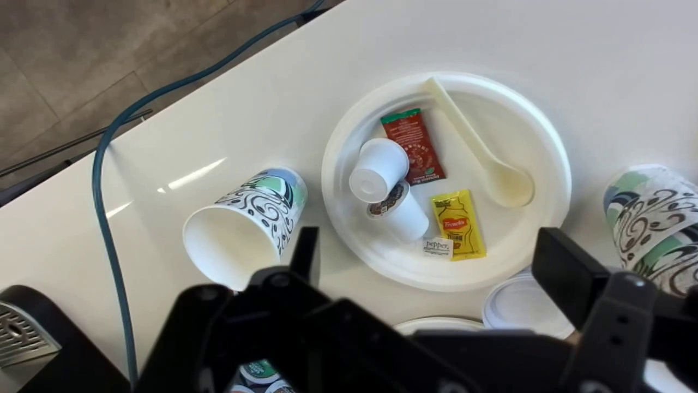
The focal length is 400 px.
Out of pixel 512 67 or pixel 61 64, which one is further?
pixel 61 64

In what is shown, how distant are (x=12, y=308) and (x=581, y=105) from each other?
2.648 feet

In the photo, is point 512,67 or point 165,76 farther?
point 165,76

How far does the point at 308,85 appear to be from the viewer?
37.4 centimetres

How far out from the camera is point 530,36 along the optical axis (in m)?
0.312

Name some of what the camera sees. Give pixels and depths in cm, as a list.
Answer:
- white plate [512, 125]: 34.1 cm
- pepper sachet [436, 246]: 42.0 cm
- red packet [414, 147]: 37.0 cm
- yellow packet [459, 225]: 40.1 cm
- spoon [482, 150]: 35.5 cm

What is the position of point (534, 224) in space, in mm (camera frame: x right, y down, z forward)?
(171, 24, 375)

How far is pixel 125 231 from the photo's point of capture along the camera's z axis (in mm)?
529

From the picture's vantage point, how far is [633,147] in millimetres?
333

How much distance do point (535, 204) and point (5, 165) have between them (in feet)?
7.409

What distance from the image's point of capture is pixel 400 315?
488 mm

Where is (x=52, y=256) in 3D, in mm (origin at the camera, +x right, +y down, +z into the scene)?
(-447, 86, 596)

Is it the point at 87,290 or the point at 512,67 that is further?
the point at 87,290

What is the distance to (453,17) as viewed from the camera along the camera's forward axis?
318 mm

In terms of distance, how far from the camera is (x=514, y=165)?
1.185 ft

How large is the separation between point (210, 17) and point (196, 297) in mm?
1390

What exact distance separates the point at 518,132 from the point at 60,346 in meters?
0.745

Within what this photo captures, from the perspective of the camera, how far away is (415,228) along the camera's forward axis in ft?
1.240
